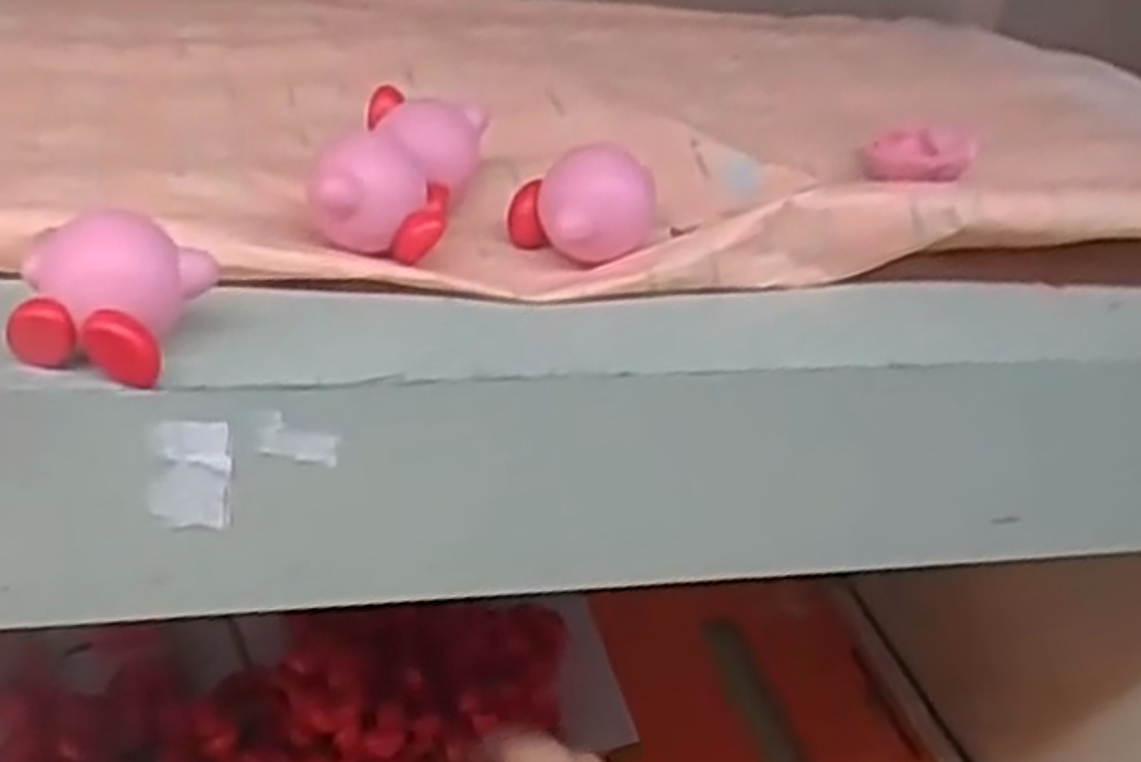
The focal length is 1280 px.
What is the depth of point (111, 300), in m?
0.244
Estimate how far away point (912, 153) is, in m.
0.354
